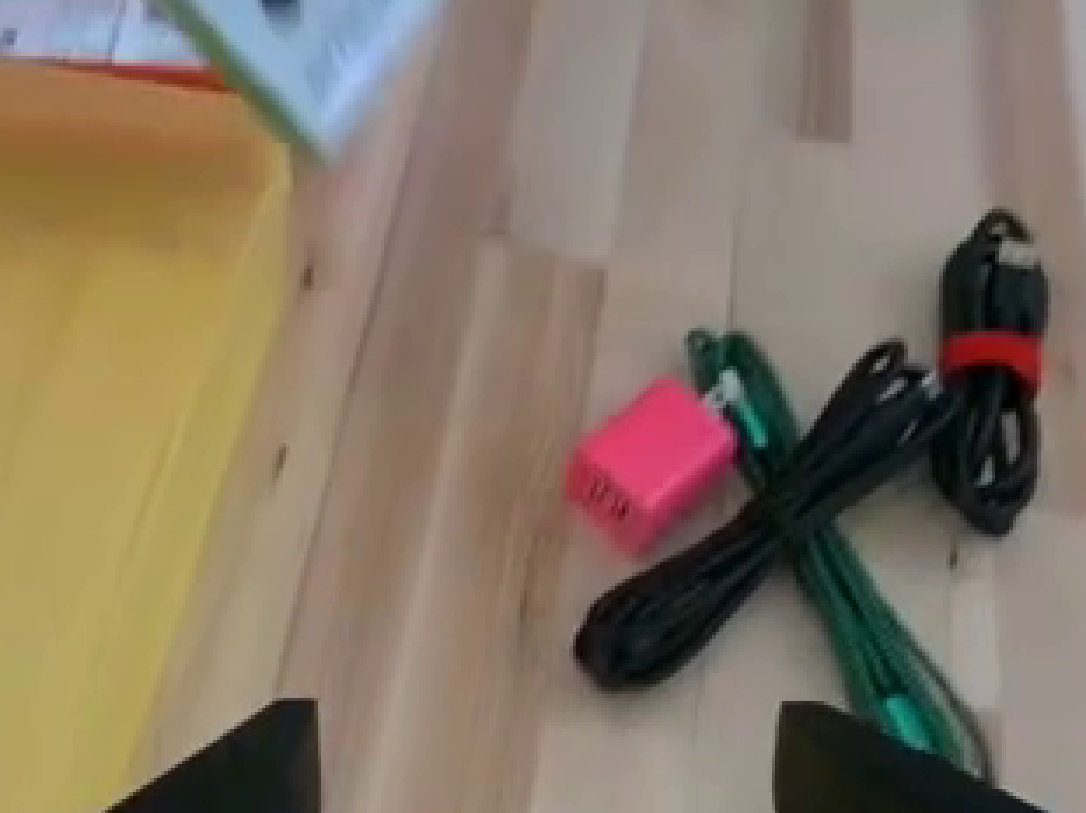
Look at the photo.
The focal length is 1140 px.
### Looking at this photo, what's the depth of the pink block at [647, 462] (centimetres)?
33 cm.

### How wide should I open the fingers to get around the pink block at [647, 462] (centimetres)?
5 cm.

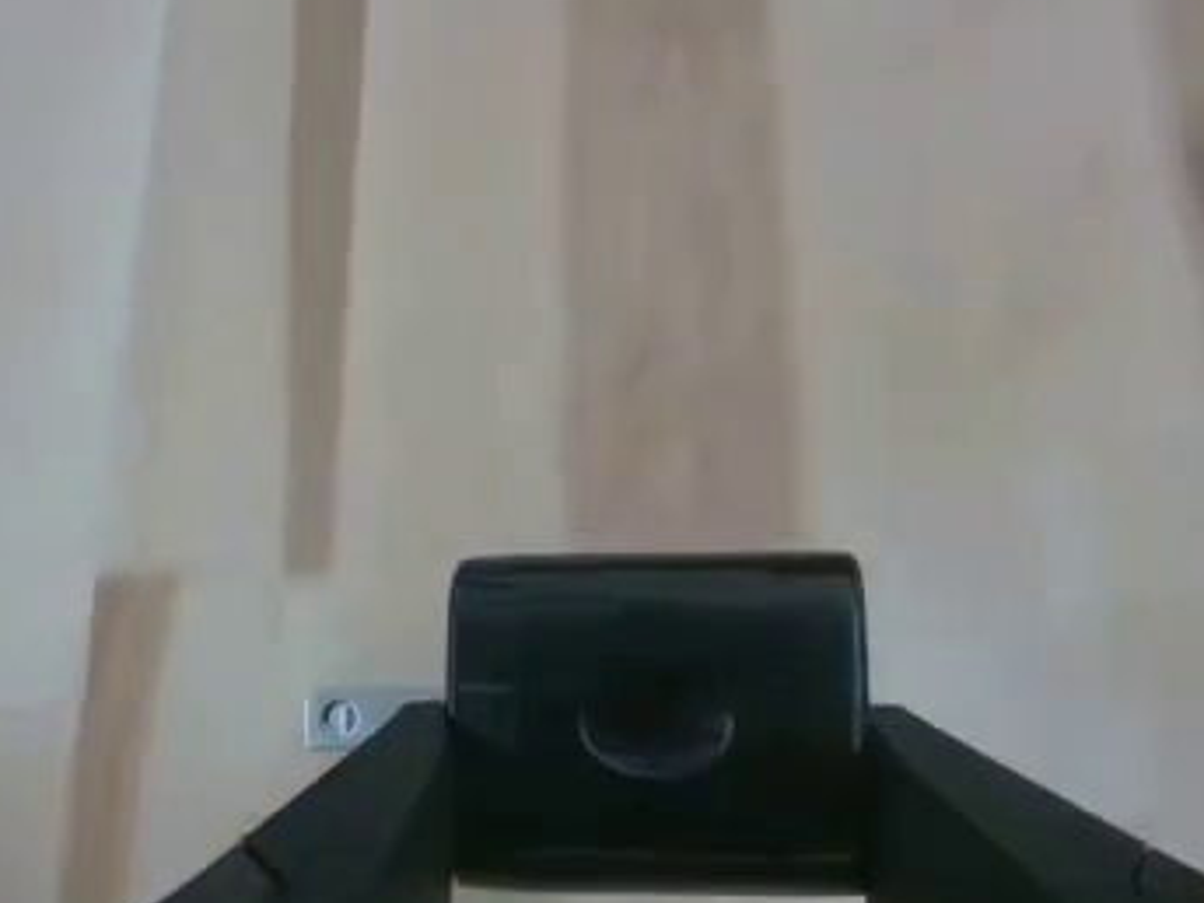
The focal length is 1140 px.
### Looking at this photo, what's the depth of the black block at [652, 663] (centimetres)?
10 cm.

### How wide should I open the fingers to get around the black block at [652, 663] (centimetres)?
4 cm.

